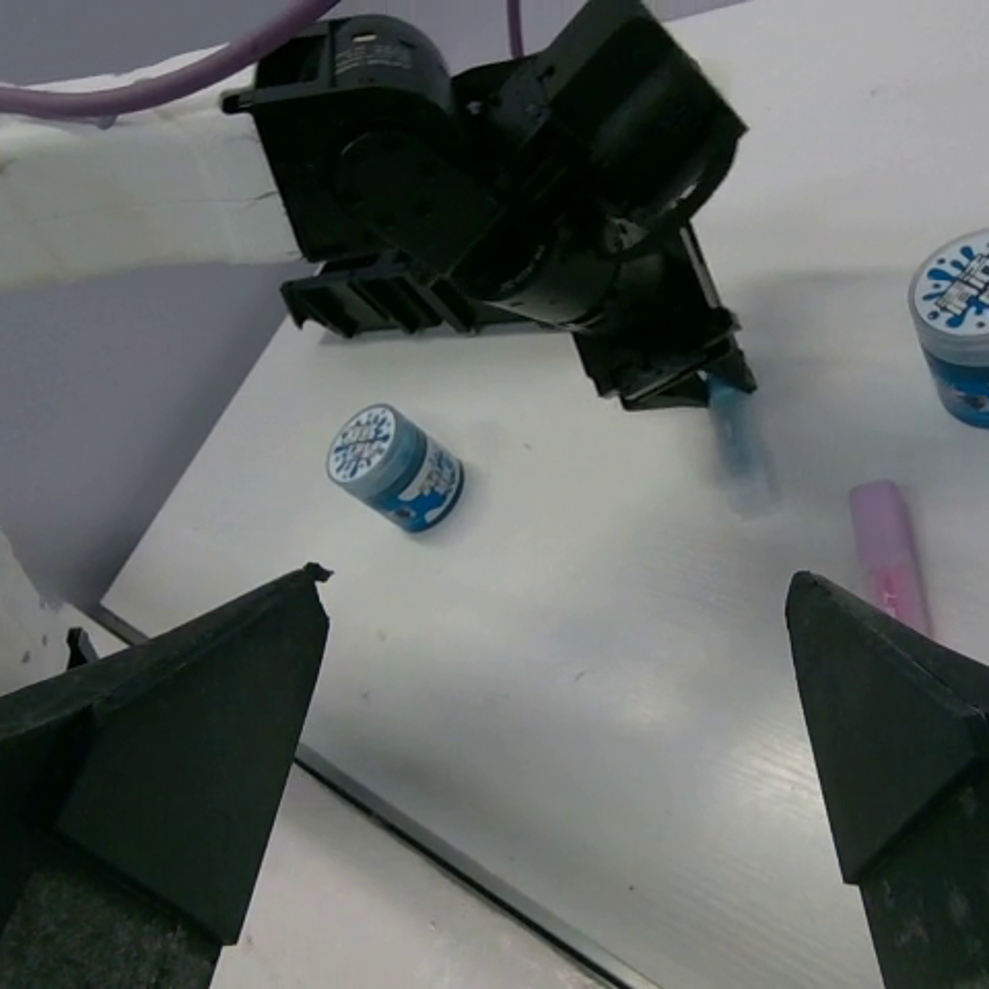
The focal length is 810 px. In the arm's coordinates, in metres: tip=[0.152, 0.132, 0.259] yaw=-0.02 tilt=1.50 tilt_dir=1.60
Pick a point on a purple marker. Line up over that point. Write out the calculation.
Purple marker: pixel (884, 536)
Where the gripper would land: (901, 842)
Gap right in the picture ~ 0.023 m (as if seen from straight overhead; perspective puts the point's pixel left of the landing spot)
Gap up in the picture ~ 0.126 m
Picture right, in the arm's axes = (cos(yaw), sin(yaw)) = (cos(-0.02), sin(-0.02)) = (1.000, -0.020)
Picture up, in the arm's axes = (-sin(yaw), cos(yaw)) = (0.020, 1.000)
Move = gap right * picture right + gap up * picture up = 0.023 * (1.000, -0.020) + 0.126 * (0.020, 1.000) = (0.026, 0.126) m
Goal = tip + move = (0.152, 0.132) + (0.026, 0.126) = (0.178, 0.258) m
Distance to move = sqrt(0.026**2 + 0.126**2) = 0.129 m
Lined up before the move (within 0.02 m)? 0.129 >= 0.02, so no
